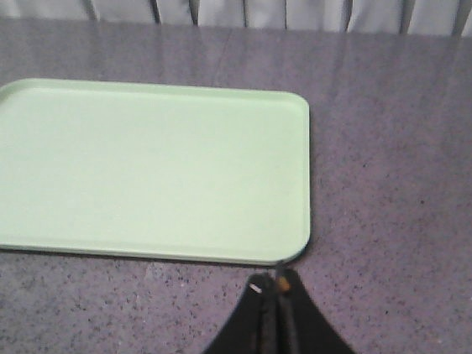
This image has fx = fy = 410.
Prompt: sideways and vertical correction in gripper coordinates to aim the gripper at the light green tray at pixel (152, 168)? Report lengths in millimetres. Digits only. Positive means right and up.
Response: [-121, -54]

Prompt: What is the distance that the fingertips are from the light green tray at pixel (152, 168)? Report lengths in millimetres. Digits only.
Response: 330

